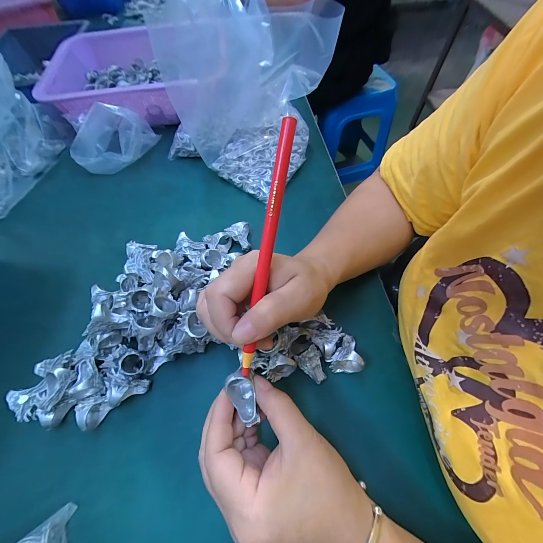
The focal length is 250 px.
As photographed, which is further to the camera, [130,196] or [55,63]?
[55,63]

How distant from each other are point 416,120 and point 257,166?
1.420 m

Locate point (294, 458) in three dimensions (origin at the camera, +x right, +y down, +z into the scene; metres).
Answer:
(0.014, 0.113, 0.155)

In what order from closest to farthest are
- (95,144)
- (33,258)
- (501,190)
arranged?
(501,190), (33,258), (95,144)

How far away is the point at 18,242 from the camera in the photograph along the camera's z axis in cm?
36.8

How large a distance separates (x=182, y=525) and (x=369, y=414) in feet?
0.606

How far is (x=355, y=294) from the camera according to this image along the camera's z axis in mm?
308

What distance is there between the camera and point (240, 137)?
1.332ft

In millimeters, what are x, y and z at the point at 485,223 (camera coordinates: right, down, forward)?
(139, -31, 166)

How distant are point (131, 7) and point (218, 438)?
3.817 ft

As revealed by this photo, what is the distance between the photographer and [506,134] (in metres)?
0.154

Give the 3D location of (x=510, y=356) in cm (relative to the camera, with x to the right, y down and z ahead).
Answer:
(14.7, 5.3, 15.7)

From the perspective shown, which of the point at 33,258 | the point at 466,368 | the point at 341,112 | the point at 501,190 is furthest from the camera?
the point at 341,112

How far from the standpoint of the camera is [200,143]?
41.0 cm

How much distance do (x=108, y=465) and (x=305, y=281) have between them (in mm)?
249

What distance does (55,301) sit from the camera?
1.065ft

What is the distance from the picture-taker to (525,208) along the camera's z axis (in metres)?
0.146

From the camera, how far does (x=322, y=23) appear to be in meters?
0.252

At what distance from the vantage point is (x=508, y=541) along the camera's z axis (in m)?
0.143

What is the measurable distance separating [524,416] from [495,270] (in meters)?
0.087

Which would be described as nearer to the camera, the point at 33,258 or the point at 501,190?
the point at 501,190

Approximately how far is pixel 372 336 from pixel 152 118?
0.501 meters
